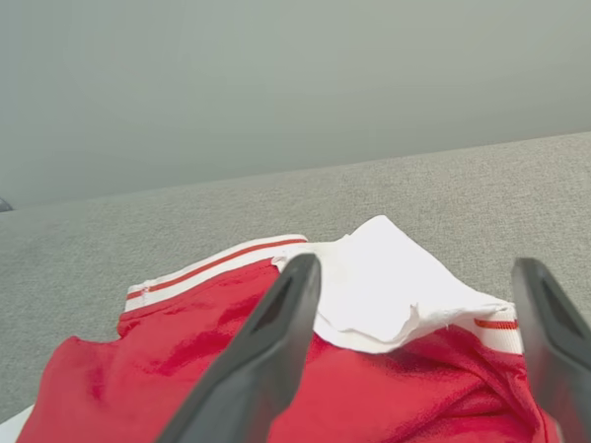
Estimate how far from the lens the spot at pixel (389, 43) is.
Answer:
56.9cm
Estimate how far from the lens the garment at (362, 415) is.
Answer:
20.9cm
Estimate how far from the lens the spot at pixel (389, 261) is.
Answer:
28.0cm
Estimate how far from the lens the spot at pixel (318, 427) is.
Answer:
21.2cm
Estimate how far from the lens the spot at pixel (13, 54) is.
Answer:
70.5cm
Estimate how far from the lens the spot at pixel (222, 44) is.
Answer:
62.3cm
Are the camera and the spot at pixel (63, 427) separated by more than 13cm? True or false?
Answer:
true
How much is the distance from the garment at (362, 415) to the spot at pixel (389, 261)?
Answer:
9.7cm
